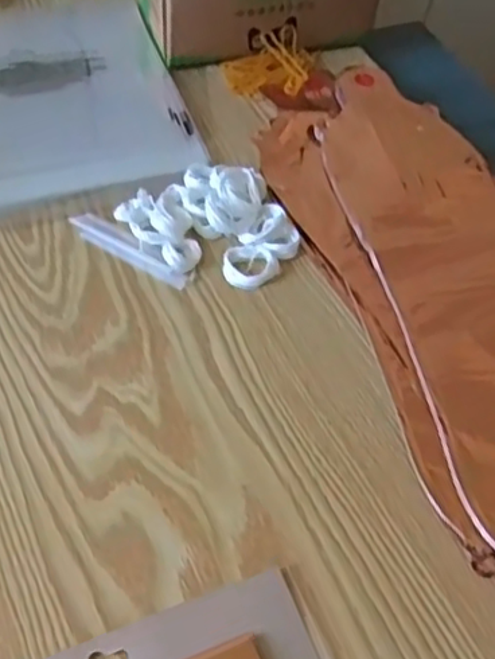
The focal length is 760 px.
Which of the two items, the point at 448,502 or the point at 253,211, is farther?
the point at 253,211

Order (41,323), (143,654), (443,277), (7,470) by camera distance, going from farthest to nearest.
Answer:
(443,277)
(41,323)
(7,470)
(143,654)

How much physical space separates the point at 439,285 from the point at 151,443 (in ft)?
0.718

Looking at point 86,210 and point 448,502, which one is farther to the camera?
point 86,210

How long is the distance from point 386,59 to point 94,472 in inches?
17.51

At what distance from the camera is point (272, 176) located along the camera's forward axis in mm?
550

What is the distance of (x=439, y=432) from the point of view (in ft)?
1.432

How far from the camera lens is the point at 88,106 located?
1.898 ft

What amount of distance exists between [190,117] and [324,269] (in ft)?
0.555

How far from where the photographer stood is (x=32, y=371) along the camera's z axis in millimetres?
437

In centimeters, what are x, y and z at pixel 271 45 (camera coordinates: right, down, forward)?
(1.9, -22.8, 62.0)

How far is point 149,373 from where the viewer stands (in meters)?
0.444

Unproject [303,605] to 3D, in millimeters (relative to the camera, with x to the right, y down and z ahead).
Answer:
(27, 135, 367)

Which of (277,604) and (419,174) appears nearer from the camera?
(277,604)

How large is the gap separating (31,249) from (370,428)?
0.244 metres

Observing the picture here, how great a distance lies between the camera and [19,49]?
609mm

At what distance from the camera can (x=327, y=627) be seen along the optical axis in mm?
363

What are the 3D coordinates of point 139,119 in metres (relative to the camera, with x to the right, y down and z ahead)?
(-0.081, -0.158, 0.574)

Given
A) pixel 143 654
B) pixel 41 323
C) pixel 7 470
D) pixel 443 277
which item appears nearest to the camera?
pixel 143 654

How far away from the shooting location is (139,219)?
19.80 inches

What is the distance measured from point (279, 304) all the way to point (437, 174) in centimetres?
16.0

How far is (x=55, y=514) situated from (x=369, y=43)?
48.1cm

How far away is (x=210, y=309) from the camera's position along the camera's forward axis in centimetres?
47.5
